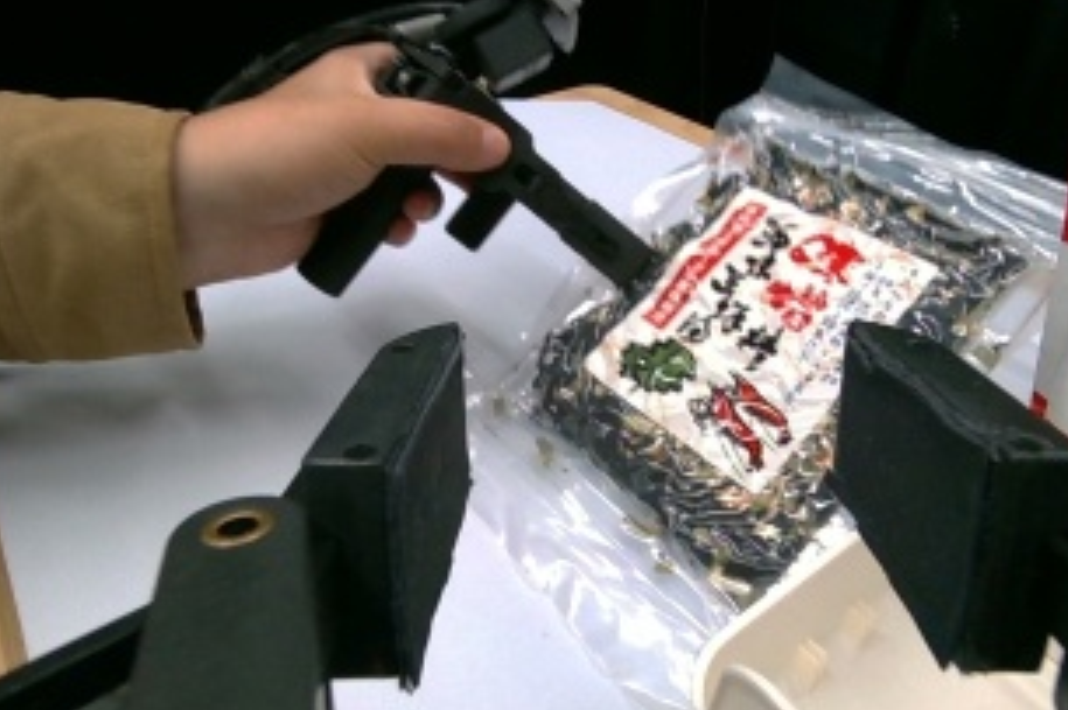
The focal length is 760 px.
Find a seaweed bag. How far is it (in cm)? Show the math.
Pixel: (852, 222)
Opposite edges: (637, 509), (936, 143)
Size in the image = √((936 − 637)² + (509 − 143)²) = 473 px
Real size ≈ 20.0 cm
Depth = focal length × real size / size in the image = 760 × 20.0 / 473 = 32.1 cm
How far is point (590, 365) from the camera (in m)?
0.339
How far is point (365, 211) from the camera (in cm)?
32.2
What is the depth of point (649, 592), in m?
0.277
